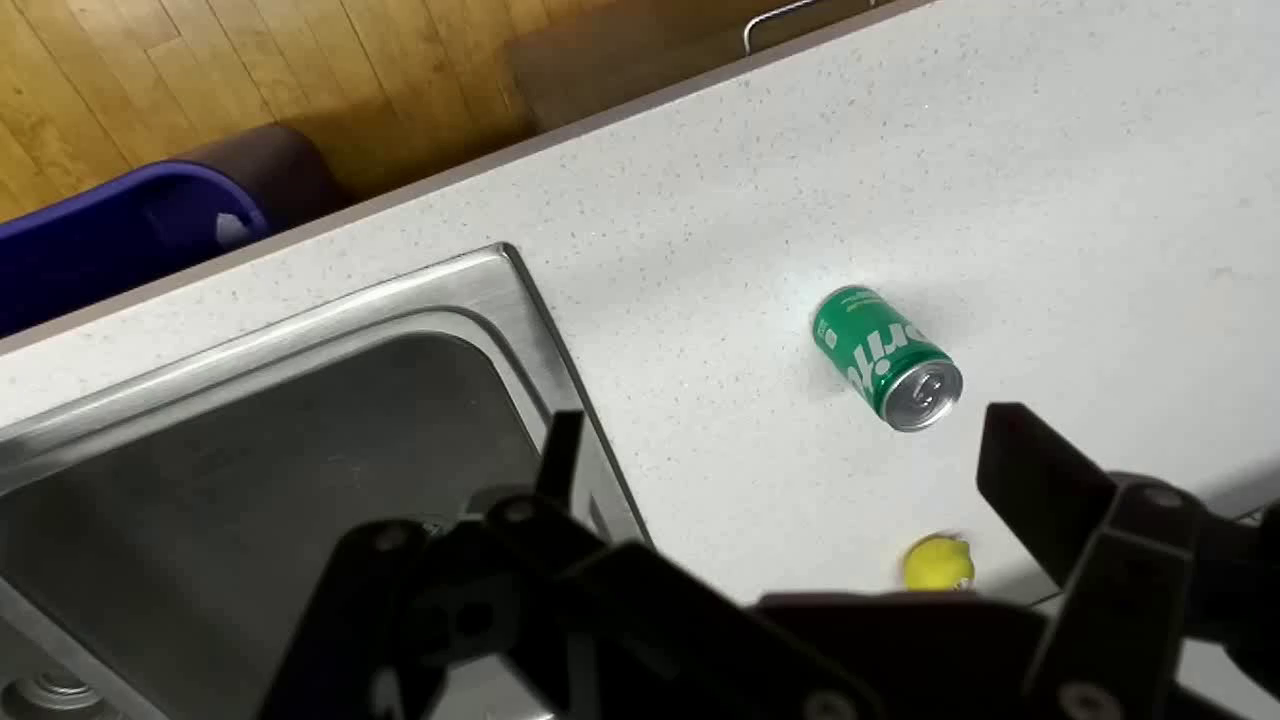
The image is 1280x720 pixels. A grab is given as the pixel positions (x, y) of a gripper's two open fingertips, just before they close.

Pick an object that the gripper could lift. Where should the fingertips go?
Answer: [[851, 409], [941, 327]]

